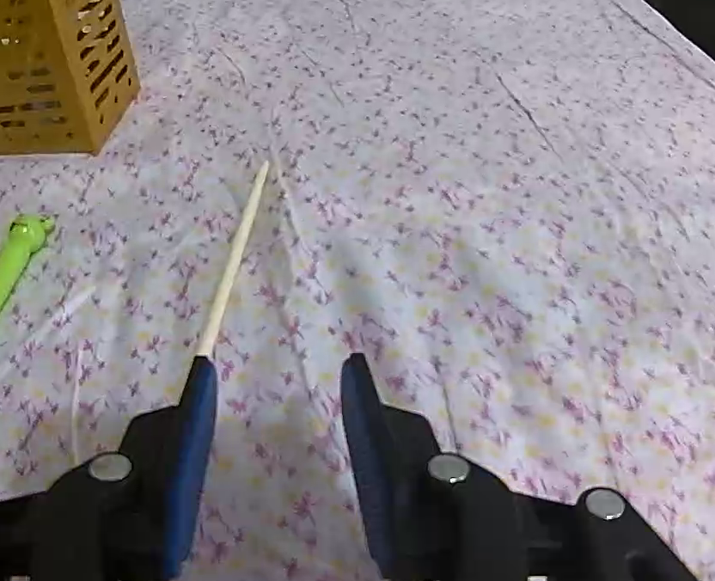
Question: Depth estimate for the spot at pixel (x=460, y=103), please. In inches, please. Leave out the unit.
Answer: 11.3

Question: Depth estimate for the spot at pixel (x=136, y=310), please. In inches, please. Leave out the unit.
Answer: 7.9

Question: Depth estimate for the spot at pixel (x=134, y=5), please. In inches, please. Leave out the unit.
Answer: 15.3

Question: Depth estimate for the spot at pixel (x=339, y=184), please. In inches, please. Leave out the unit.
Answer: 9.6

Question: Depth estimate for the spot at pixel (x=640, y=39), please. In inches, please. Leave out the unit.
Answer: 13.8

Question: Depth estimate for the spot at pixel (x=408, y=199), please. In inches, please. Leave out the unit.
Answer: 9.3

